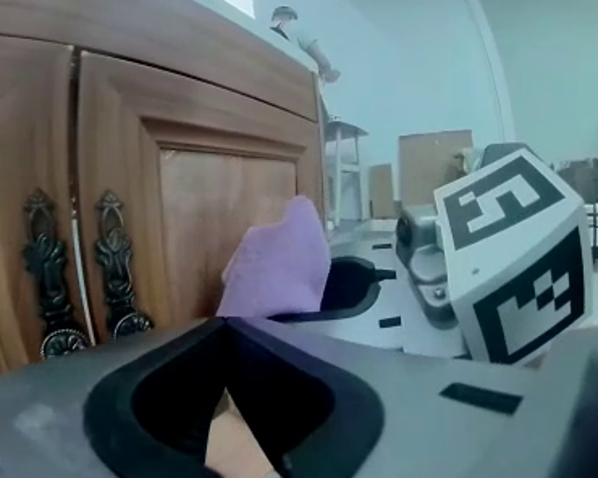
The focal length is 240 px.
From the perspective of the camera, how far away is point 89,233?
9.0 cm

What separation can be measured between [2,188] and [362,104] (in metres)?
2.470

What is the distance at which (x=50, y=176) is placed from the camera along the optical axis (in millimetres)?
70

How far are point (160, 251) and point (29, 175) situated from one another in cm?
8.5

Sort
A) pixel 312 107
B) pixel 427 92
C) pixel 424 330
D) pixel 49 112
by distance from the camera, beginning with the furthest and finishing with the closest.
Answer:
pixel 427 92
pixel 312 107
pixel 424 330
pixel 49 112

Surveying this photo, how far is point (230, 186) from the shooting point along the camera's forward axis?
7.31 inches

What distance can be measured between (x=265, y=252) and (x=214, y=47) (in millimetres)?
161

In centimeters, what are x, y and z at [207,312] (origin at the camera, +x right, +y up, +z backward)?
(-6.8, -6.0, -18.1)

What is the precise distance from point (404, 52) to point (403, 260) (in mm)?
2444

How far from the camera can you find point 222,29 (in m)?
0.148

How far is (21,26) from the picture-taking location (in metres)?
0.036

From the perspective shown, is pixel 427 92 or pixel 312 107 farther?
pixel 427 92

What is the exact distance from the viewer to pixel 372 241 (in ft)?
0.639

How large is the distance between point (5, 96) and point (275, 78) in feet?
0.750

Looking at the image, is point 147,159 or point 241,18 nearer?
point 147,159

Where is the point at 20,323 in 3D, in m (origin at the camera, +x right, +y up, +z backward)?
(-0.121, -0.048, -0.064)

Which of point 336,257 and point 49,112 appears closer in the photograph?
point 49,112

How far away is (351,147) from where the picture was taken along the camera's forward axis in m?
2.052

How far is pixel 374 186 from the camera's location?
2.185 m

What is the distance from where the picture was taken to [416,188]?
2.058 metres

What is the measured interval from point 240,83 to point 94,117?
128mm

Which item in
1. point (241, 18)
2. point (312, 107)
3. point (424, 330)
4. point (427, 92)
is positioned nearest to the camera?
point (424, 330)

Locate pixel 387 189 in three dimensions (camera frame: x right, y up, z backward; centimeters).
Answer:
(76.9, 40.3, -214.4)
